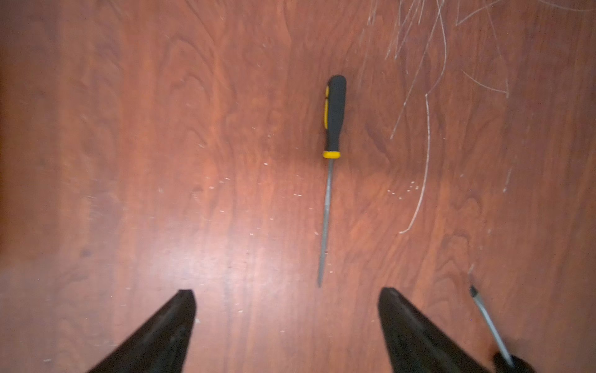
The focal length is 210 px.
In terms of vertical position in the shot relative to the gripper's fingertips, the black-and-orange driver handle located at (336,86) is further up.
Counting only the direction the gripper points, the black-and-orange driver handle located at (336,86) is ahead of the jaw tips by 0.110 meters.
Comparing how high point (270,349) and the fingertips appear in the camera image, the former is lower.
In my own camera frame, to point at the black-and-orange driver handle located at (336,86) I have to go up.
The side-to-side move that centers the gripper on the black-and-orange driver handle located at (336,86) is 0.034 meters to the right.
